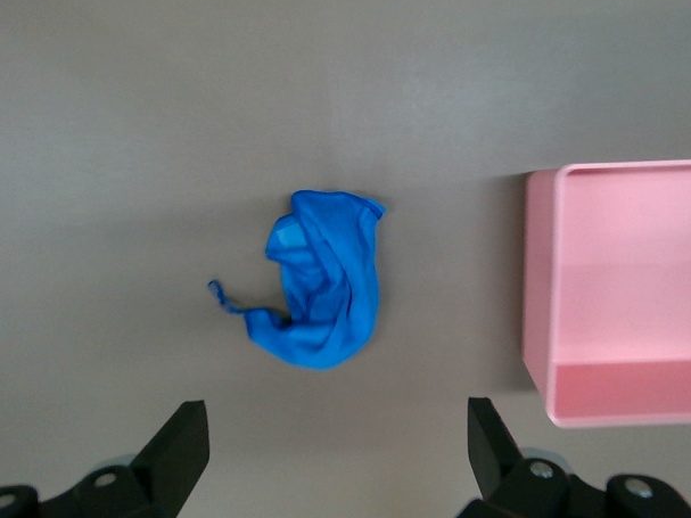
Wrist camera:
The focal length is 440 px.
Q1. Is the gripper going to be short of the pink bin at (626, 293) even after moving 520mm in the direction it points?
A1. No.

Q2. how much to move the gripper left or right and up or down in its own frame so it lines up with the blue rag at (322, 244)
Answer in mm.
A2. You'd move 31mm to the left and 29mm up.

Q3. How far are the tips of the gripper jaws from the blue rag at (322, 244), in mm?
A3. It measures 290mm.

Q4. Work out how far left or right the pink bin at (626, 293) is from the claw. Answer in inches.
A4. From here, 11.6in to the right.

